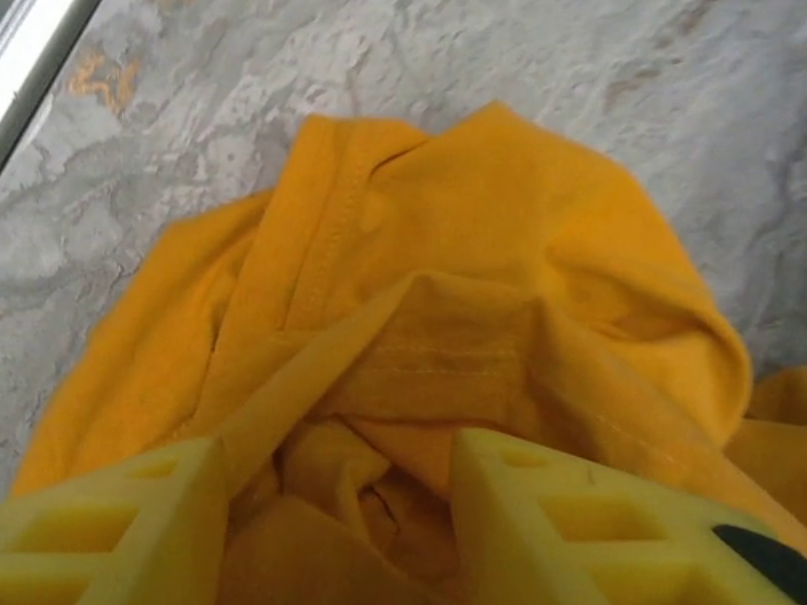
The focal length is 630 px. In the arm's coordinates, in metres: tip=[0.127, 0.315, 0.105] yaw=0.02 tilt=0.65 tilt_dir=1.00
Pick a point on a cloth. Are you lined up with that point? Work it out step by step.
Cloth: at (432, 337)
Going straight down, the gripper lands at: (265, 413)
Offset right in the image ≈ 0.042 m
Offset up in the image ≈ 0.013 m
Image right, in the arm's axes = (cos(yaw), sin(yaw)) = (cos(0.02), sin(0.02)) = (1.000, 0.020)
Image up, in the arm's axes = (-sin(yaw), cos(yaw)) = (-0.020, 1.000)
Move = offset right · image right + offset up · image up = 0.042 · (1.000, 0.020) + 0.013 · (-0.020, 1.000) = (0.042, 0.014) m
New position = tip + move = (0.127, 0.315) + (0.042, 0.014) = (0.169, 0.329) m
Length of the move = √(0.042² + 0.014²) = 0.044 m
Lined up (within 0.02 m)? 0.044 ≥ 0.02, so no
